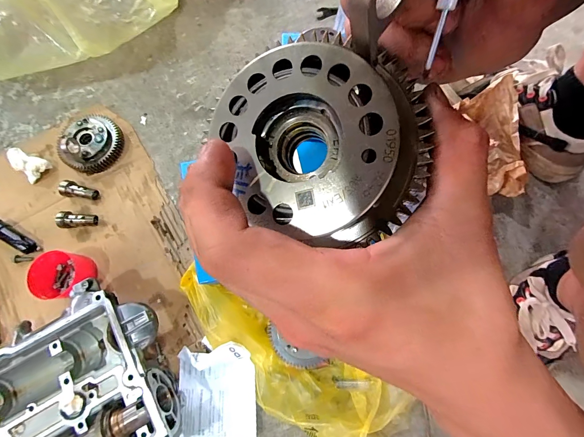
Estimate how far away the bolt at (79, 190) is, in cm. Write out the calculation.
Edges: (57, 186), (100, 196)
Real size ~ 6.9 cm
Size in pixels = sqrt((100 - 57)**2 + (196 - 186)**2) = 44 px
Focal length ~ 290 px
Depth = focal length * real size / size in pixels = 290 * 6.9 / 44 = 45.5 cm
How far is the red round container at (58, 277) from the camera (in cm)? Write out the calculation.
Edges: (26, 275), (97, 274)
Real size ~ 10.2 cm
Size in pixels = sqrt((97 - 26)**2 + (275 - 274)**2) = 71 px
Depth = focal length * real size / size in pixels = 290 * 10.2 / 71 = 41.7 cm
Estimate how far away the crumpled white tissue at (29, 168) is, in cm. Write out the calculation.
Edges: (8, 148), (41, 177)
Real size ~ 7.0 cm
Size in pixels = sqrt((41 - 8)**2 + (177 - 148)**2) = 44 px
Depth = focal length * real size / size in pixels = 290 * 7.0 / 44 = 46.1 cm
